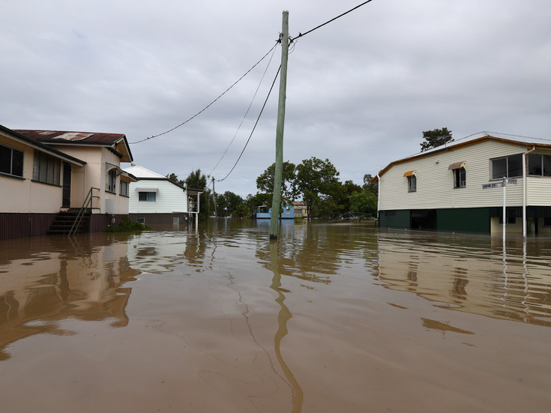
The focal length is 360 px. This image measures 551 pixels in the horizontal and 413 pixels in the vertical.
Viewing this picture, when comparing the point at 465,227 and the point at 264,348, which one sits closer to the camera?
the point at 264,348

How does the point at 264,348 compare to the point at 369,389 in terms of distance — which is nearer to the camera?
the point at 369,389

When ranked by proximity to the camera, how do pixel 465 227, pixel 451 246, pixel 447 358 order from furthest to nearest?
1. pixel 465 227
2. pixel 451 246
3. pixel 447 358

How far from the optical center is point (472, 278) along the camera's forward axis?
5580 mm

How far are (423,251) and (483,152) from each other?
1354cm

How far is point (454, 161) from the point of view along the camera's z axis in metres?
22.0

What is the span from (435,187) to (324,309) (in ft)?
72.9

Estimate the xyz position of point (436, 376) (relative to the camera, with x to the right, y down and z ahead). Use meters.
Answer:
(0.98, 1.04, 2.21)

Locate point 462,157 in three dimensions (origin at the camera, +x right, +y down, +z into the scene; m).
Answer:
(11.05, -2.92, 21.47)

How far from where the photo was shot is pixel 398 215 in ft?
88.5

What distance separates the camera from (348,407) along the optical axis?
1856mm

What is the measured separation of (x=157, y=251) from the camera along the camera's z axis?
8.66 m

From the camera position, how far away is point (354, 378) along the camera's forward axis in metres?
2.18

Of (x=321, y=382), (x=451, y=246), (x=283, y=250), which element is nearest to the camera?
(x=321, y=382)

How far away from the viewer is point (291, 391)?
199cm

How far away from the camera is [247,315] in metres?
3.33

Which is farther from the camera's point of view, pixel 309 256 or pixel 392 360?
pixel 309 256

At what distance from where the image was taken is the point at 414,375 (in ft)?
7.30

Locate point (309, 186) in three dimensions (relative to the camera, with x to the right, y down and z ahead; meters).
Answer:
(4.99, -3.00, 53.63)

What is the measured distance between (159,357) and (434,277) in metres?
4.58

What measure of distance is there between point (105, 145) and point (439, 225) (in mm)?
19849

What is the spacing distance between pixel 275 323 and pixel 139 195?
29568 millimetres

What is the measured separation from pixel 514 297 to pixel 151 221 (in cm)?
2919
